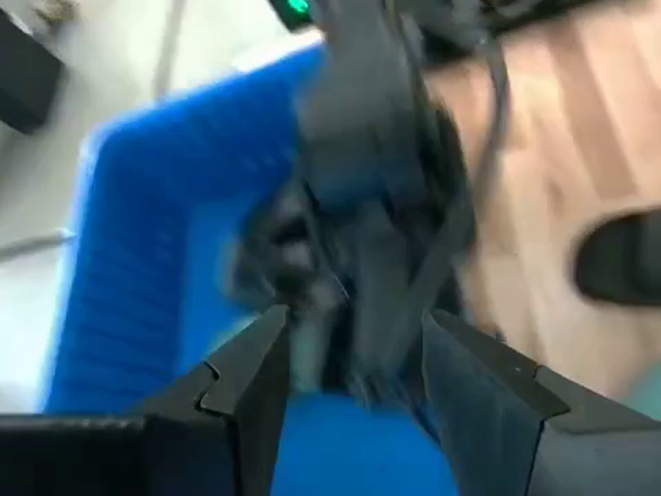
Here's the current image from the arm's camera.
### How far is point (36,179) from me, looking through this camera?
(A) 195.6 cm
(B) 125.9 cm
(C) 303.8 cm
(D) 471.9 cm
C

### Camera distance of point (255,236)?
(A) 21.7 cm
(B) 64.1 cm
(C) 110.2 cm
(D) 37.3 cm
B

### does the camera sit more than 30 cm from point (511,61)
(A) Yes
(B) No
A

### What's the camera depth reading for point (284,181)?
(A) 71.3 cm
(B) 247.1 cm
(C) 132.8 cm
A

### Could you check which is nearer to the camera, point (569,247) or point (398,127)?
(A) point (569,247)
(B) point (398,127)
B

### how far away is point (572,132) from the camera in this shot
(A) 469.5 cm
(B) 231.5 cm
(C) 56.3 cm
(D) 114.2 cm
C

